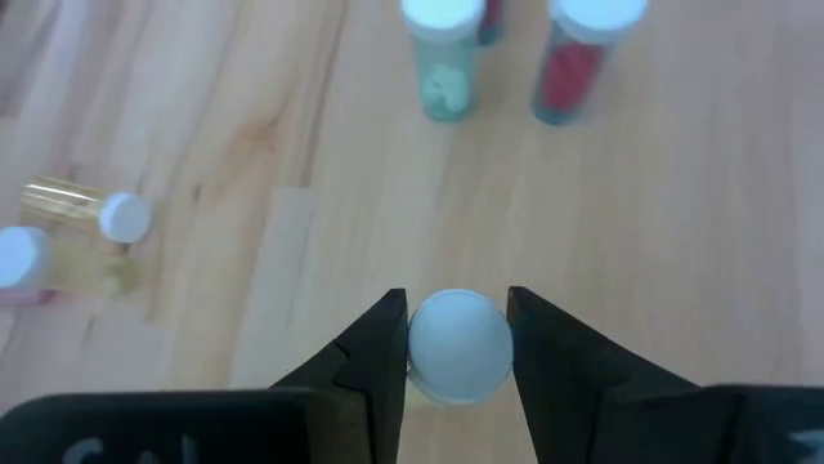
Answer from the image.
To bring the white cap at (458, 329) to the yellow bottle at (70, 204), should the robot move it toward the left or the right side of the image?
left
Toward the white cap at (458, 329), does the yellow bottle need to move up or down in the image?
down
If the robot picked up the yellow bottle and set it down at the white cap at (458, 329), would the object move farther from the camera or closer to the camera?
closer
